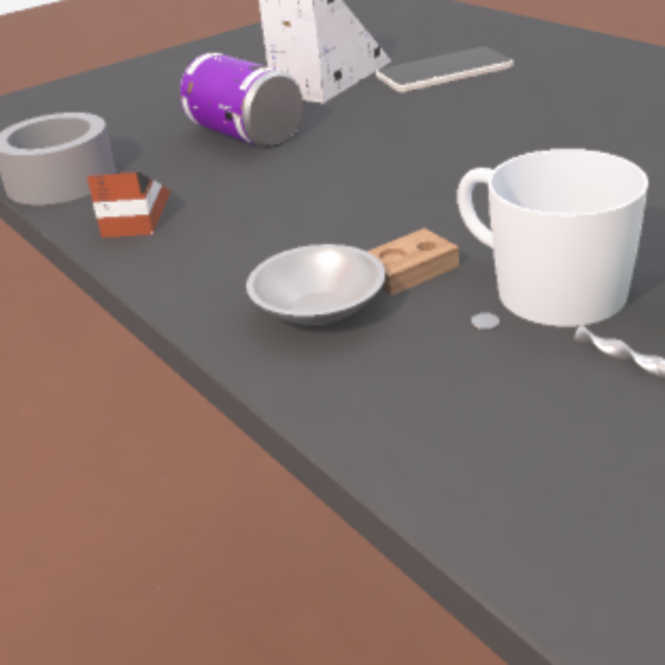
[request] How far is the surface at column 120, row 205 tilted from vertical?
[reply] roughly 0 deg
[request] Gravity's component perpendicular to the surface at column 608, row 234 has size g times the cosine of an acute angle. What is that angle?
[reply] roughly 87 deg
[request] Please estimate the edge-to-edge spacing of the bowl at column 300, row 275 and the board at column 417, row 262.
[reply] roughly 0.7 centimeters
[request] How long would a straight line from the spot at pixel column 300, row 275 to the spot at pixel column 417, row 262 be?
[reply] roughly 8.4 centimeters
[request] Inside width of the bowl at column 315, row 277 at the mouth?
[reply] roughly 8.6 centimeters
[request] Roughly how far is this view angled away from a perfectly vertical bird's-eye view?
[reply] roughly 57 deg
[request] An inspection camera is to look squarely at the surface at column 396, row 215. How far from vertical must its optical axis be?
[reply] roughly 0 deg
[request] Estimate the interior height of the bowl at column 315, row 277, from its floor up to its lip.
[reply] roughly 2.3 centimeters
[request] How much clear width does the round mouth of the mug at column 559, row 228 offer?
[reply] roughly 9.6 centimeters
